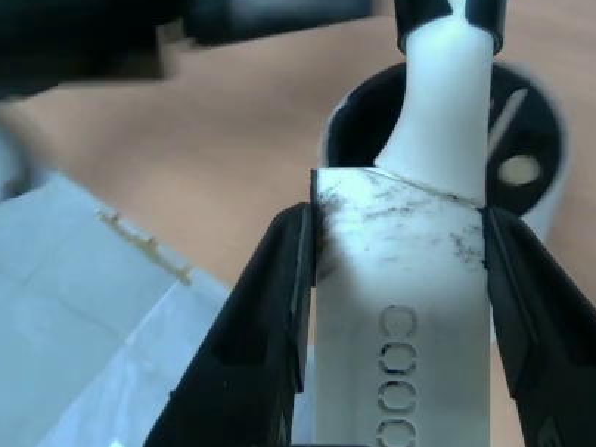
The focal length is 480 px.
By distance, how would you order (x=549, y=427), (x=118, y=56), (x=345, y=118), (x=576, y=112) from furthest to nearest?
(x=576, y=112) > (x=345, y=118) > (x=118, y=56) > (x=549, y=427)

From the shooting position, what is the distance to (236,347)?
0.283 ft

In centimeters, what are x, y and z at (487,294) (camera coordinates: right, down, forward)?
(4.9, 1.8, 11.8)

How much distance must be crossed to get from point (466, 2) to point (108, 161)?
0.612m

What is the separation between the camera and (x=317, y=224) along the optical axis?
0.419 ft

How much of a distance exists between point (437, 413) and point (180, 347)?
1.348 m

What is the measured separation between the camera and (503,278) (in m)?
0.103

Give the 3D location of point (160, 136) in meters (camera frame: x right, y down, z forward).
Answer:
(-0.178, -0.115, 0.663)

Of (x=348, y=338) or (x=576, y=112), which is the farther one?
(x=576, y=112)

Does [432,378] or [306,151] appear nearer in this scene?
[432,378]

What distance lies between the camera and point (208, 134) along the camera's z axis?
63.5cm

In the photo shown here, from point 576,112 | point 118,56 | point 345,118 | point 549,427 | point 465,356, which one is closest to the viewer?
point 549,427

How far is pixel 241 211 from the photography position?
1.804ft

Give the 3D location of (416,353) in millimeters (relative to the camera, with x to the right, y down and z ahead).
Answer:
(30, 33, 118)

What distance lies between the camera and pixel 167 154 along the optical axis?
640 mm

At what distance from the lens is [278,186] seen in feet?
1.810

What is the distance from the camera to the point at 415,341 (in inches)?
4.66

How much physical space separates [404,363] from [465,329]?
0.018 metres

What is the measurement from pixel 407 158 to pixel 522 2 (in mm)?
606

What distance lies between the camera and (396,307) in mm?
120

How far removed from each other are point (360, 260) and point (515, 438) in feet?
0.998

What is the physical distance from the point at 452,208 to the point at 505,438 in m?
0.303

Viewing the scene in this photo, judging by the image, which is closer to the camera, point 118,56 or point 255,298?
point 255,298
